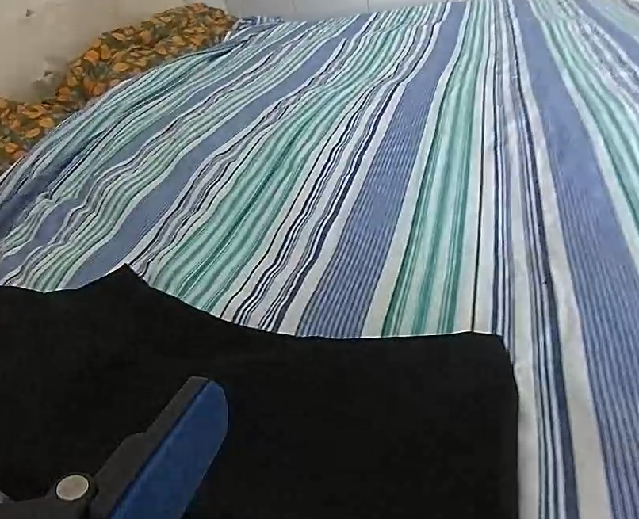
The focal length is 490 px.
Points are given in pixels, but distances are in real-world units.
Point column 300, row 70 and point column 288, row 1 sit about 155.0 cm from each other.
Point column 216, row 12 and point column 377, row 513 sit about 185.4 cm from each other.
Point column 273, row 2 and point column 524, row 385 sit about 251.4 cm from each other.
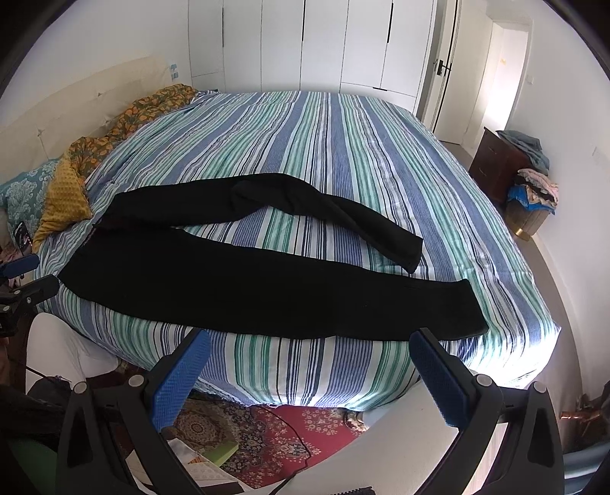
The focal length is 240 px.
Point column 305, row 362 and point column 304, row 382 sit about 3.6 cm from each other.
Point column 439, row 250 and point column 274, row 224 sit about 36.7 cm from each other.
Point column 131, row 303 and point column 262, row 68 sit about 238.7 cm from each other.
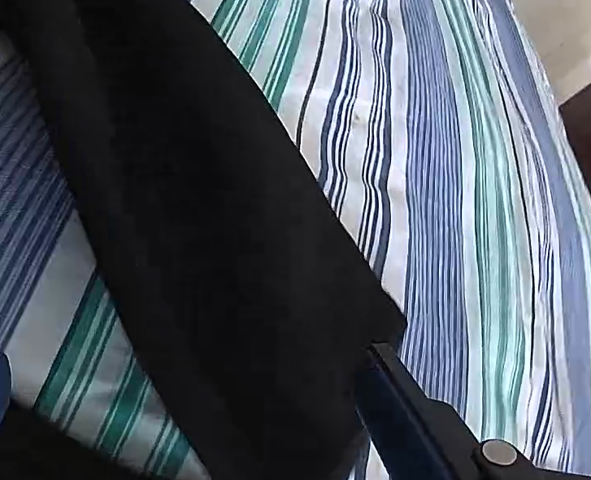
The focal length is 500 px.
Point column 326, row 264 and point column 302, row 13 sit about 17.2 cm from each other.
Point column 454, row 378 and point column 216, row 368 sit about 14.0 cm from each other.
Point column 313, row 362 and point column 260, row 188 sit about 6.1 cm from each other.
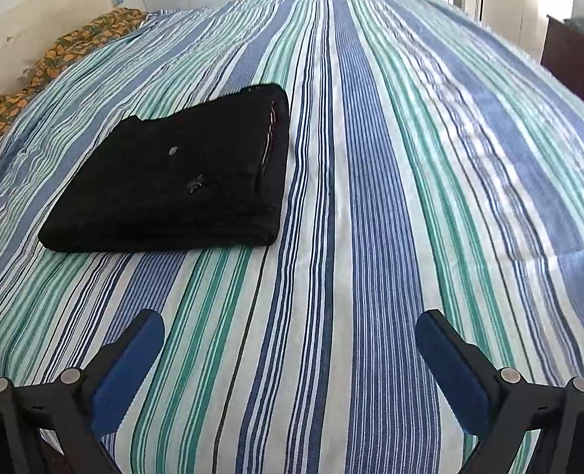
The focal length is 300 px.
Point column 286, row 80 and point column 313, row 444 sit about 47.1 cm from each other.
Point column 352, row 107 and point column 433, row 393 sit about 34.2 cm from each other.
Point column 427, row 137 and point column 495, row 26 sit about 275.1 cm from each other.
